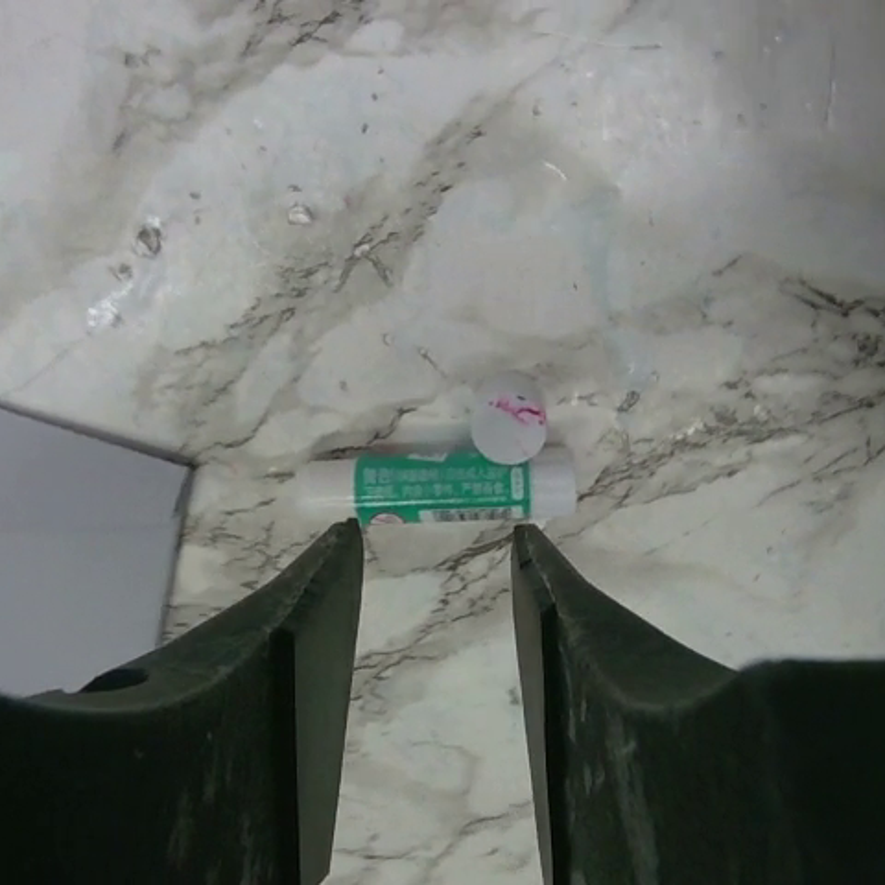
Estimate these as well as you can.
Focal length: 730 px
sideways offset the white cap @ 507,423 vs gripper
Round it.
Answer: Looks like 2cm right.
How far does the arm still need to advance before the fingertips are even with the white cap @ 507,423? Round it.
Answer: Around 4cm to go.
